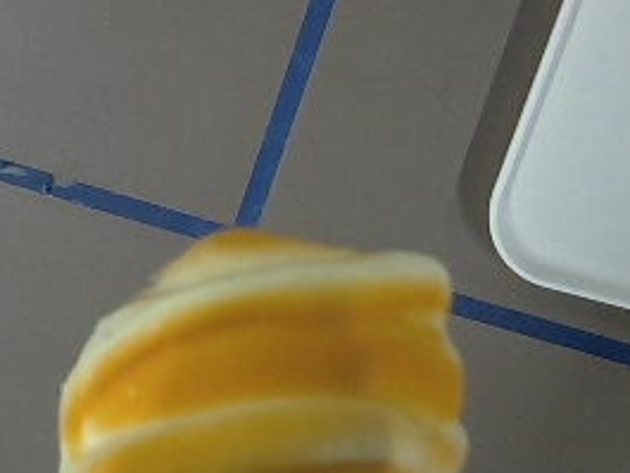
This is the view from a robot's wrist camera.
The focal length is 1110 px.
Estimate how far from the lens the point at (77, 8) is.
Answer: About 452 mm
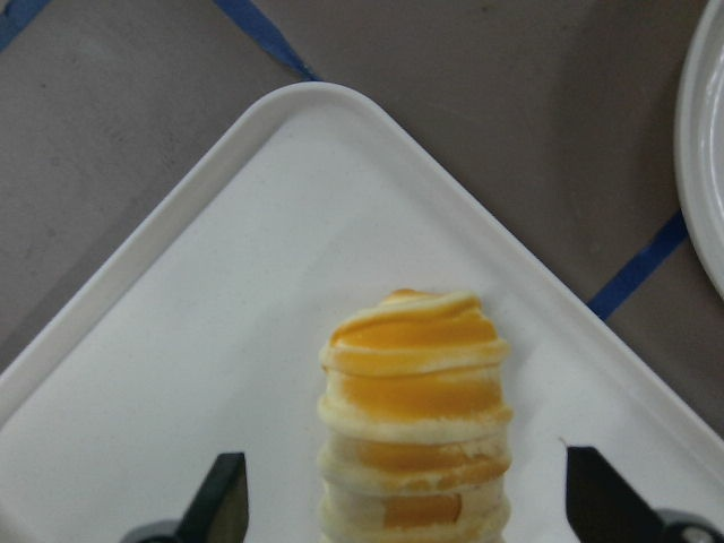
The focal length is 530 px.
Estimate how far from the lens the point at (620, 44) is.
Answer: About 203 mm
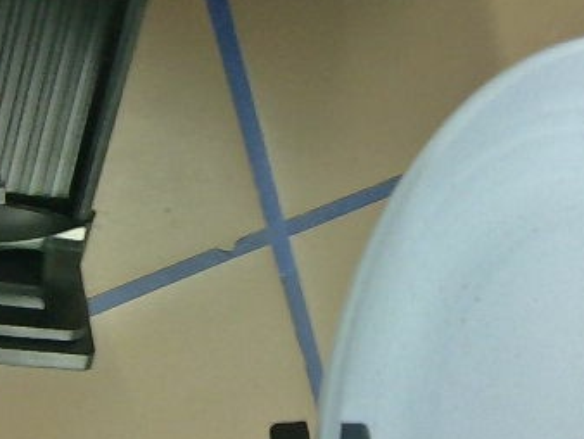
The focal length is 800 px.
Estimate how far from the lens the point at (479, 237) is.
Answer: About 196 mm
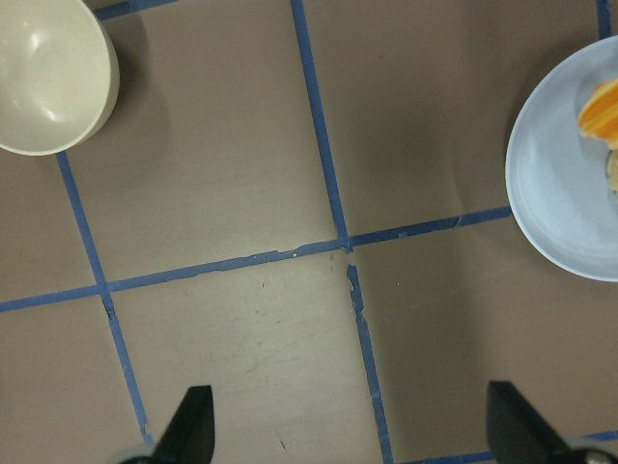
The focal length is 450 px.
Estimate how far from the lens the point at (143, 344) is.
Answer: About 444 mm
